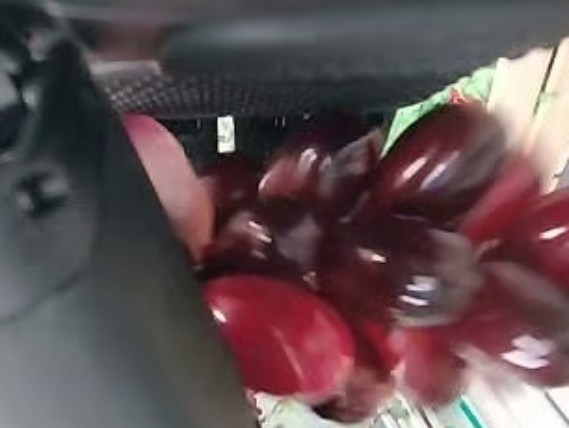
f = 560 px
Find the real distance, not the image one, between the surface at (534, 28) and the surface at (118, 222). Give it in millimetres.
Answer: 50 millimetres
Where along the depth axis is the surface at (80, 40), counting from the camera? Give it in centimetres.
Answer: 6.2 centimetres
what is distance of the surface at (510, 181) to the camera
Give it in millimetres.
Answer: 113 millimetres
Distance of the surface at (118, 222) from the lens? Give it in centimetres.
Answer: 6.0 centimetres
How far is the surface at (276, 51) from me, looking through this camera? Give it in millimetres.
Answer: 73 millimetres
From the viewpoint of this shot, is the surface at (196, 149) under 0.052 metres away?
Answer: No
